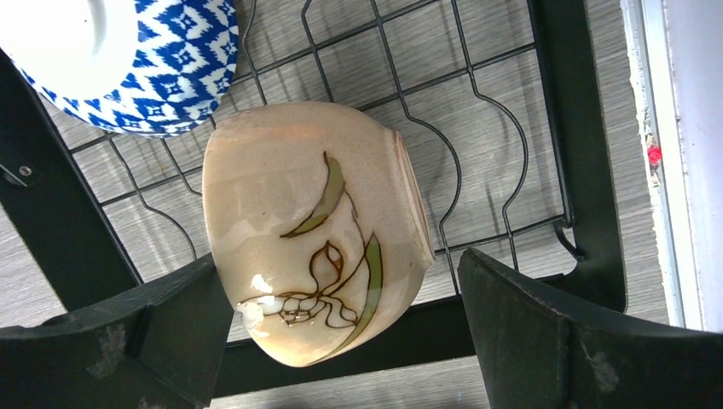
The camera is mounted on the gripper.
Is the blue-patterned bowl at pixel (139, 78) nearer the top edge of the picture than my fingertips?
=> yep
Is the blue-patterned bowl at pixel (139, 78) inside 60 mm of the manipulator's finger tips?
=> nope
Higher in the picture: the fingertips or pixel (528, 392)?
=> the fingertips
